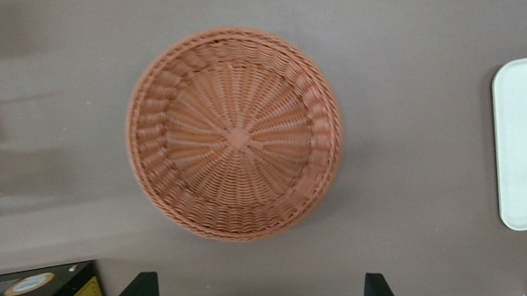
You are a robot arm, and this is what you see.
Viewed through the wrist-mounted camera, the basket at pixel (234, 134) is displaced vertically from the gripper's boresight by 4.0 cm up.
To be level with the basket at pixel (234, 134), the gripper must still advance 36.4 cm.
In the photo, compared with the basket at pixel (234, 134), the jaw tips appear lower.
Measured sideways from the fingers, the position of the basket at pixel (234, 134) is 6.8 cm to the left.
